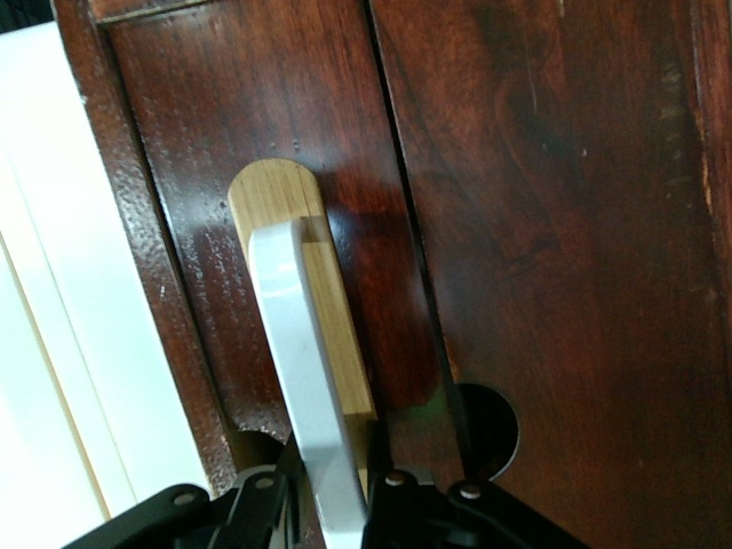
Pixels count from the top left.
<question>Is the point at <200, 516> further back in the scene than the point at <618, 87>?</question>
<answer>no</answer>
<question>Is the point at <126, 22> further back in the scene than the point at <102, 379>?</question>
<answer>no</answer>
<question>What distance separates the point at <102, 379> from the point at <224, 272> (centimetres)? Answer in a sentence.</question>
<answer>The straight-line distance between the point at <102, 379> and the point at <224, 272> is 6.0cm.</answer>
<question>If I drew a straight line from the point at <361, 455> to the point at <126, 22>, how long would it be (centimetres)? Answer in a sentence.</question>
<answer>Measured point to point, the point at <361, 455> and the point at <126, 22> are 15.3cm apart.</answer>
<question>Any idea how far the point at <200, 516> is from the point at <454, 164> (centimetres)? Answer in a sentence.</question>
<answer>In the real scene, the point at <200, 516> and the point at <454, 164> are separated by 12.4cm, point to point.</answer>
